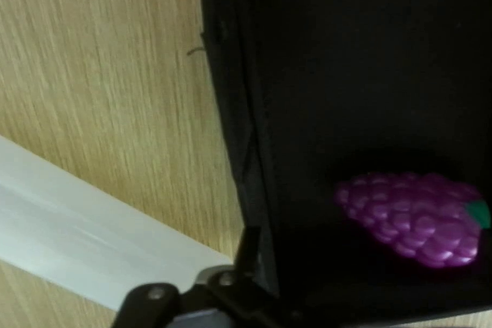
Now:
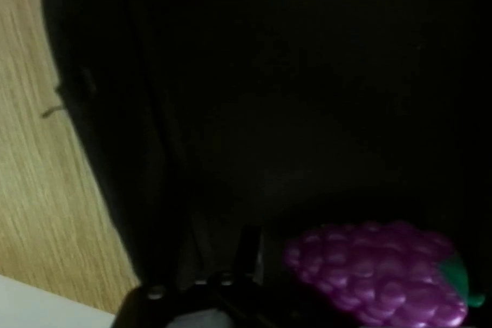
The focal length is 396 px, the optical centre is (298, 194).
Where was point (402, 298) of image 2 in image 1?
[433, 229]
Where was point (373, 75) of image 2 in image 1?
[419, 48]
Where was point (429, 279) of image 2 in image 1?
[457, 215]
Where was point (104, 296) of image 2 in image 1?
[185, 225]
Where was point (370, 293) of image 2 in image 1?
[406, 225]
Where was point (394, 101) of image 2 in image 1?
[435, 71]
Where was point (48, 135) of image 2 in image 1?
[159, 87]
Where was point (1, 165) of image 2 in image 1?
[122, 109]
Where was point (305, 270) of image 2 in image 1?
[352, 207]
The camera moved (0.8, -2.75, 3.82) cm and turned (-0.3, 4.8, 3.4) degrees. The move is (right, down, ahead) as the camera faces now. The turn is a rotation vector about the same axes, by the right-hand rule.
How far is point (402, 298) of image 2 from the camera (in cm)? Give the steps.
Same point in image 1: (433, 229)
Lens distortion: small
Corrected for the turn = (433, 229) rotated by (0.3, -4.8, -3.4) degrees = (399, 219)
Parallax in y = 219 − 298 = -79 px
Pixels from centre = 219 − 194 = 25 px
Depth = (focal length × move down − pixels from centre × move ahead) / parallax = (396 × (-2.75) − 25 × 3.82) / (-79) = (-1089 − 95.5) / (-79) = -1184.5 / (-79) = 15.0 cm
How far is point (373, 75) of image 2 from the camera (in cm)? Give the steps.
Same point in image 1: (419, 48)
Lens distortion: small
Corrected for the turn = (419, 48) rotated by (0.3, -4.8, -3.4) degrees = (375, 43)
Parallax in y = 43 − 75 = -32 px
Pixels from centre = 43 − 194 = -151 px
Depth = (focal length × move down − pixels from centre × move ahead) / parallax = (396 × (-2.75) − (-151) × 3.82) / (-32) = (-1089 − (-576.82)) / (-32) = -512.18 / (-32) = 16.0 cm
